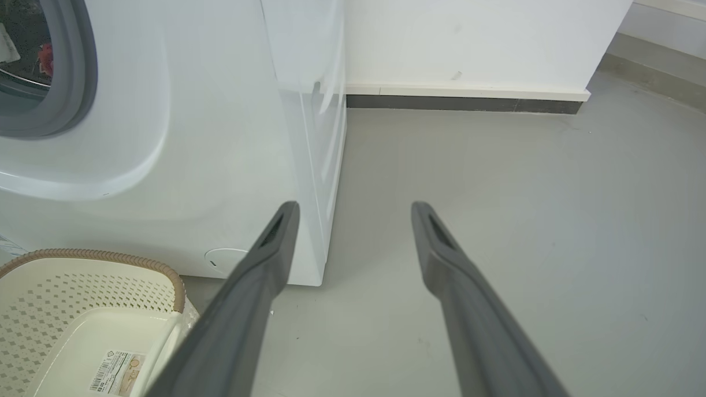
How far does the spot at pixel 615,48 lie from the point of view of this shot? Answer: 38.9 in.
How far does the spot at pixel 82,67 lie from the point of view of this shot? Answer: 8.6 in.
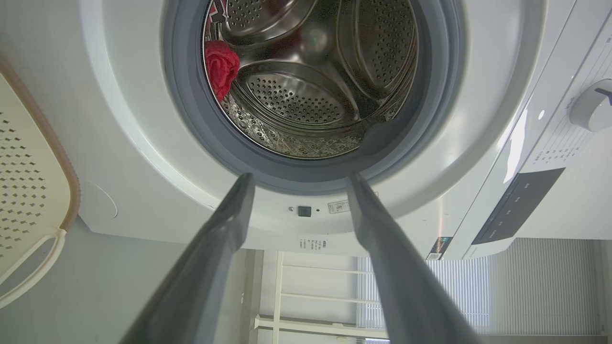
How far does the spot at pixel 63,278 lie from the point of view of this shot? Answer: 17.5 in.
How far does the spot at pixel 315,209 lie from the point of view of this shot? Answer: 15.6 in.
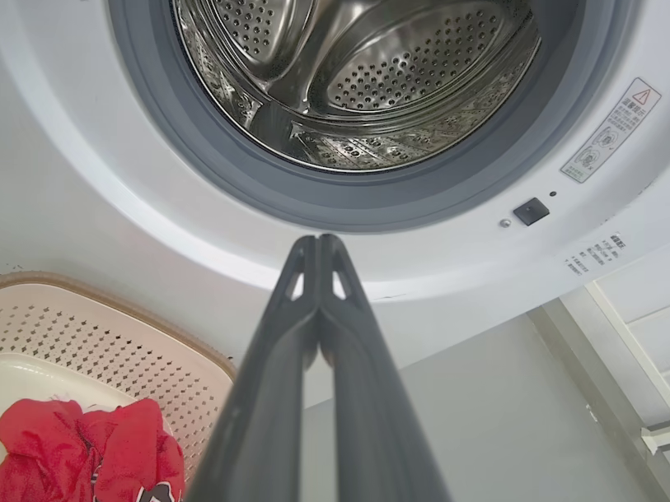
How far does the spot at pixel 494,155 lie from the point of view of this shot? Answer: 12.6 in.
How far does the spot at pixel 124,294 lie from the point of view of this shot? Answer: 17.7 in.
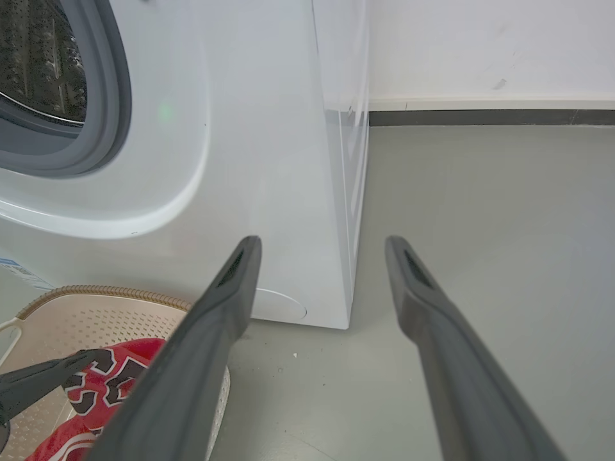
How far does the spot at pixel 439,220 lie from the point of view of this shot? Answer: 24.3 in.
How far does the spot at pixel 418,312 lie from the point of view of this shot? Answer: 3.3 in.
